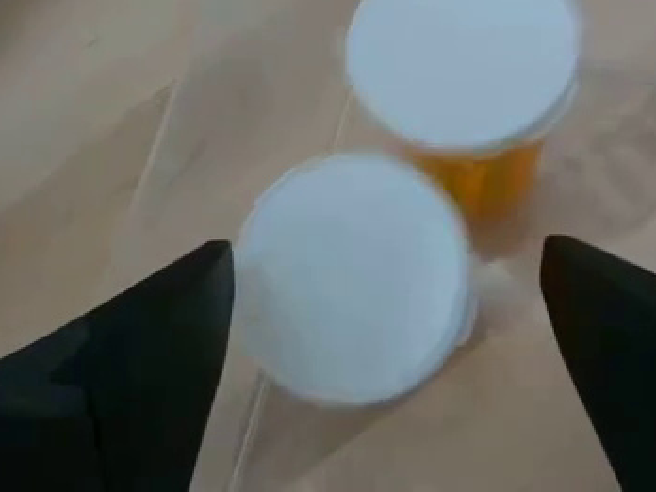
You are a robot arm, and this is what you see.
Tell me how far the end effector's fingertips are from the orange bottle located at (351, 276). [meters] ~0.007 m
